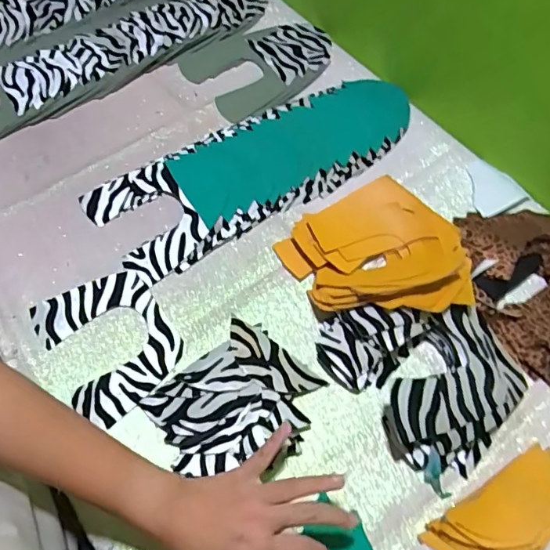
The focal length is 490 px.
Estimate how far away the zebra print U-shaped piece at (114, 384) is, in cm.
52.2
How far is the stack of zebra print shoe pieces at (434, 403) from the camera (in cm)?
47.5
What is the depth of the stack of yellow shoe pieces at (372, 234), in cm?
54.8
